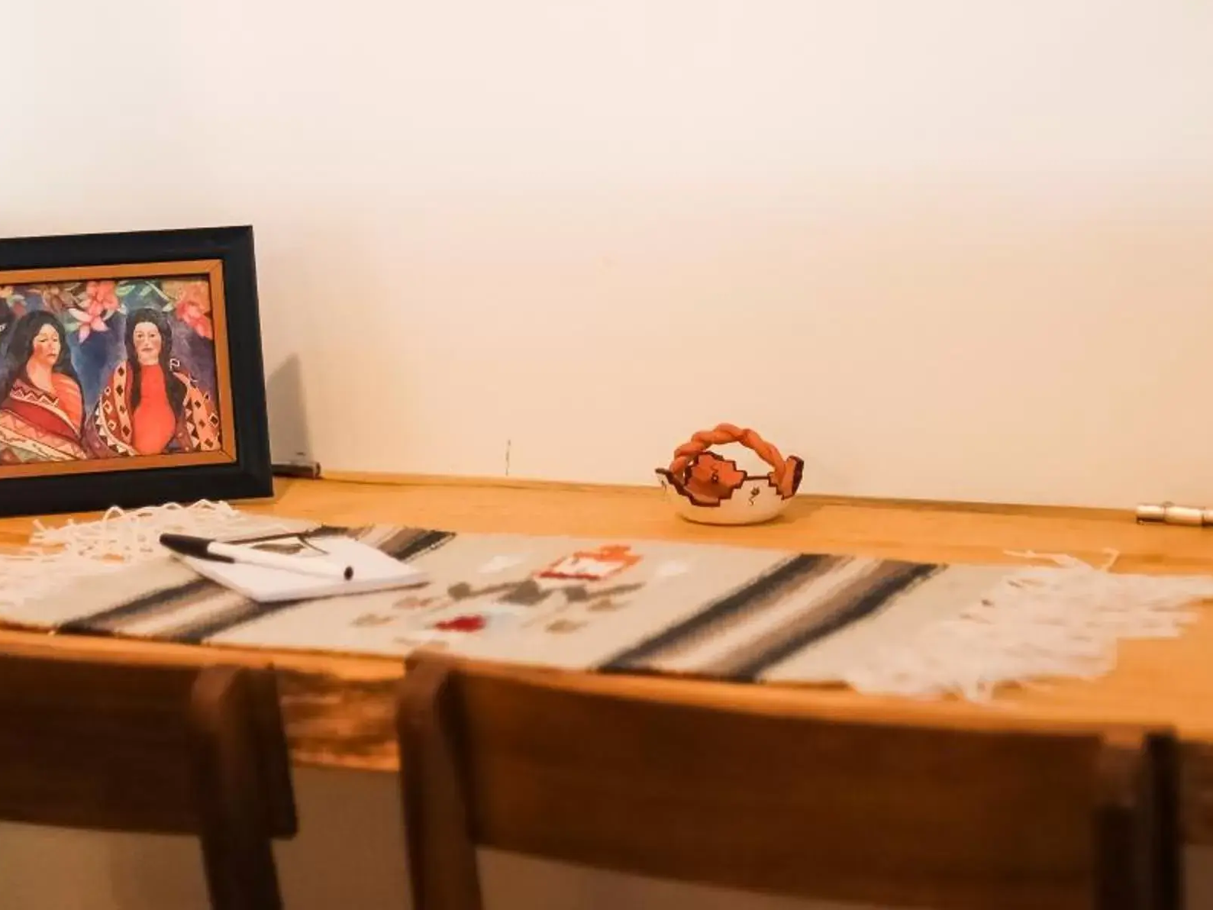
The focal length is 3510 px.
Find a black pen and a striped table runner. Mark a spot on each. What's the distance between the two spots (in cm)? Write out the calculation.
Black pen: pixel (251, 558), depth ≈ 187.4 cm
Striped table runner: pixel (562, 608), depth ≈ 179.7 cm
Gap across the image ≈ 16.7 cm
Depth gap = 187.4 − 179.7 = 7.7 cm
Total distance = √(gap across the image² + depth gap²) = √(16.7² + 7.7²) = 18.4 cm
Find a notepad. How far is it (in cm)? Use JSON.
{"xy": [306, 583], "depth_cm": 183.5}
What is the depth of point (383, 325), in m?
2.153
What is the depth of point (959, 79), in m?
2.039
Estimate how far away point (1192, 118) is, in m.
1.996
